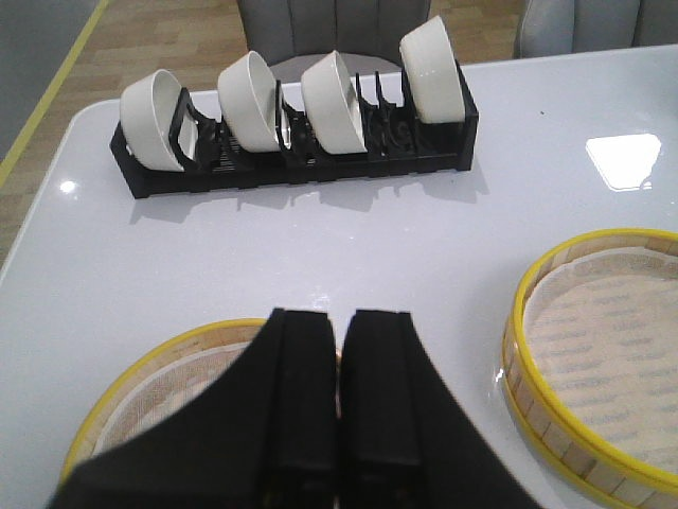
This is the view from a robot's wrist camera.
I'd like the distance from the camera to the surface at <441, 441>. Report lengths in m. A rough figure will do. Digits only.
0.07

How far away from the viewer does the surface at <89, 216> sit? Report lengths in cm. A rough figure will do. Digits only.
60

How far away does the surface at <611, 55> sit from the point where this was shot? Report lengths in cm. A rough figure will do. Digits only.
76

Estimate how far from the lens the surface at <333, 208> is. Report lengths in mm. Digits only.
589

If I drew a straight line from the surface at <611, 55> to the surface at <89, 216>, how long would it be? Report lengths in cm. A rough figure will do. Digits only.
74

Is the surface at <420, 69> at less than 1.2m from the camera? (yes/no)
yes

